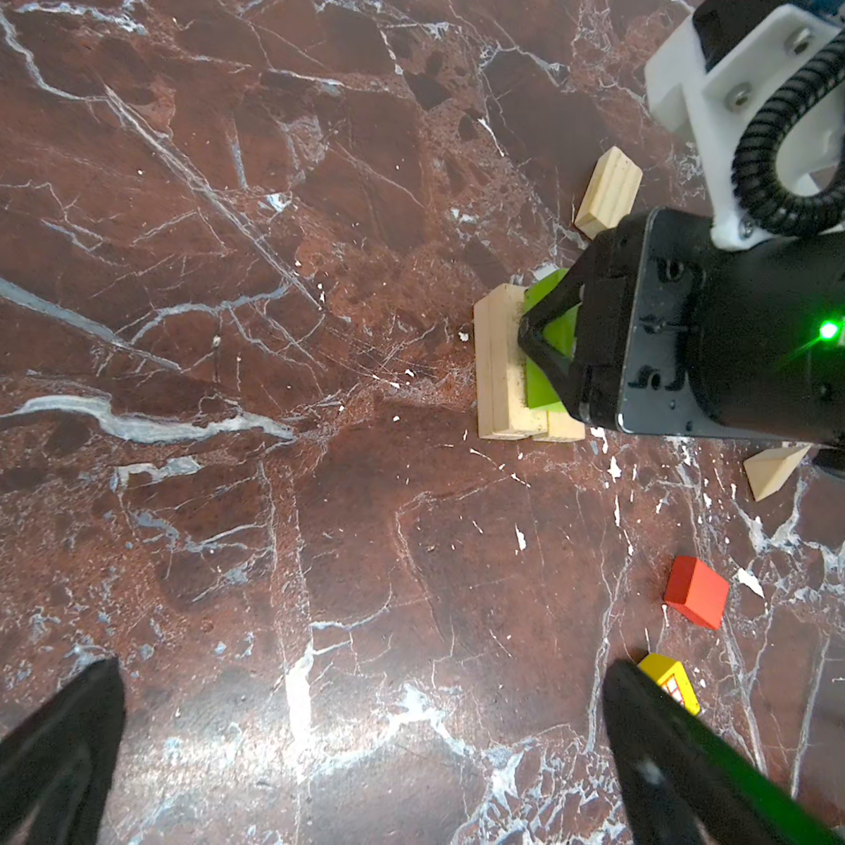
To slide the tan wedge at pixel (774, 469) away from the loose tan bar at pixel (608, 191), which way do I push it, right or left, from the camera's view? right
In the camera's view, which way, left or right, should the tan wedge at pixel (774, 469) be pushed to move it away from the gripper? right
